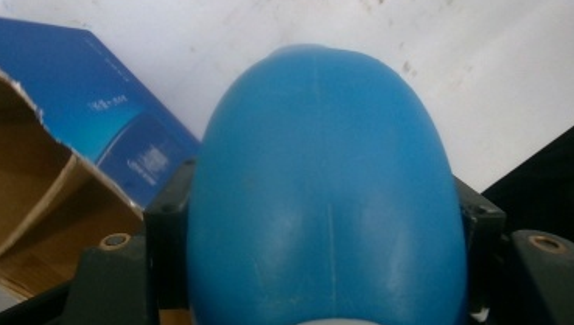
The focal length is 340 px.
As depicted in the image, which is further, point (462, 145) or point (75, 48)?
point (462, 145)

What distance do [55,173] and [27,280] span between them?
0.361ft

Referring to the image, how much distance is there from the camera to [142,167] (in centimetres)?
21.3

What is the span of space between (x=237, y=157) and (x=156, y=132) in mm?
215

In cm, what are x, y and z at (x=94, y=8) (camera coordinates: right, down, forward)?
(-17.1, -13.6, 29.1)

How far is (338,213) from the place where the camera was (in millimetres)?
66

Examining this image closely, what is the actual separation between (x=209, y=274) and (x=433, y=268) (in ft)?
0.146

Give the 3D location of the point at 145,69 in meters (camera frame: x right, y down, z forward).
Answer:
(-0.132, -0.087, 0.310)

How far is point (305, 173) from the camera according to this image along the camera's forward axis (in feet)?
0.225

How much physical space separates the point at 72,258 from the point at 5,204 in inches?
2.30

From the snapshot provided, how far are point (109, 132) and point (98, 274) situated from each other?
0.558 feet

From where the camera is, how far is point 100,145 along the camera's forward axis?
0.190m

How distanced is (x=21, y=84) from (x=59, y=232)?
12.4 centimetres

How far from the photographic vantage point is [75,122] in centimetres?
18.5

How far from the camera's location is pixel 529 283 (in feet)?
0.209

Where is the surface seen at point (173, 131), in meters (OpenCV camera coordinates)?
(-0.101, -0.028, 0.297)

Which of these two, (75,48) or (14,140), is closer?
(75,48)

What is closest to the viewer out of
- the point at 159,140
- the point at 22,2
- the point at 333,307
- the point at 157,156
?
the point at 333,307

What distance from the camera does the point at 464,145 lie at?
0.352 meters

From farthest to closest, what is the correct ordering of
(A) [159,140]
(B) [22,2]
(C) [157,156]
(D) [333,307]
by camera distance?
(B) [22,2]
(A) [159,140]
(C) [157,156]
(D) [333,307]

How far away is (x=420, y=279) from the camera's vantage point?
0.212 feet

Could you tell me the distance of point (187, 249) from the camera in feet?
0.246

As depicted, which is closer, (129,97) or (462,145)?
(129,97)
